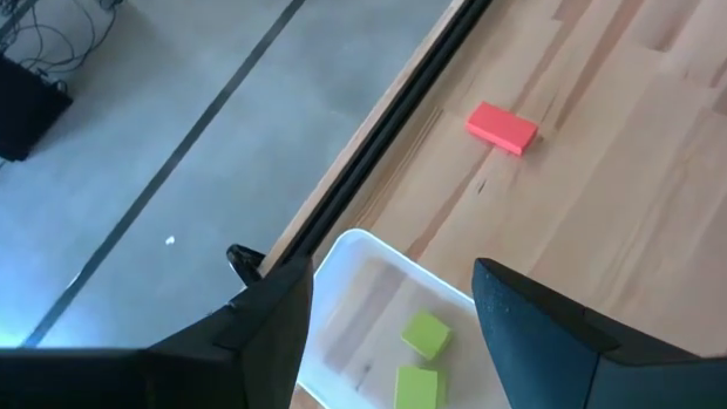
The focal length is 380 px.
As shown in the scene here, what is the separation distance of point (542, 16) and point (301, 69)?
1.422 metres

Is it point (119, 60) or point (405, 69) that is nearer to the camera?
point (405, 69)

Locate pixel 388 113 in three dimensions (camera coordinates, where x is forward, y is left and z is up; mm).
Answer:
(409, -27, 98)

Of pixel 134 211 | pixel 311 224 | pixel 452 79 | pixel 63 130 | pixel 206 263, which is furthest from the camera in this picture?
pixel 63 130

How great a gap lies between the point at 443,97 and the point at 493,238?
0.165 metres

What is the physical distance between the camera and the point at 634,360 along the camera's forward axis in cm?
5.5

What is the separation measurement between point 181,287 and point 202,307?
14.0 centimetres

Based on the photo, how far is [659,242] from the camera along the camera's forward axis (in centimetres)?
30.4

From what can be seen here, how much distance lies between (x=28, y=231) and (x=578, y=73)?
2.433 metres

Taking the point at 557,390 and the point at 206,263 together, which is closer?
the point at 557,390

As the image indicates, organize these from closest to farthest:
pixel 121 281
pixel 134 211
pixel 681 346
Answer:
pixel 681 346 → pixel 121 281 → pixel 134 211

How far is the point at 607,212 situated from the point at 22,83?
268.2 centimetres

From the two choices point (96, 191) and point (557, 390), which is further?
point (96, 191)

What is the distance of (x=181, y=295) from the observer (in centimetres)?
146.9

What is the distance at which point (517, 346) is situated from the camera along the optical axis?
0.271ft

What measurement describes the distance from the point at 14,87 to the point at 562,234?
2658mm

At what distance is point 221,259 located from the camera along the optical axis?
1471 mm

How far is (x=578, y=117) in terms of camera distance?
1.184ft

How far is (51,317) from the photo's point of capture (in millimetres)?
1643

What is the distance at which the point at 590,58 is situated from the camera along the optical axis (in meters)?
0.379

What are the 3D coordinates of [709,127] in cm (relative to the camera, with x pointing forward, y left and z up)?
(32.3, -29.8, 6.7)

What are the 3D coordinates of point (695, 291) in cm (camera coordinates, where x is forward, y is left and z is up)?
(28.6, -25.5, -6.6)

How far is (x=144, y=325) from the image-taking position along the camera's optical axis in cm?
147.2
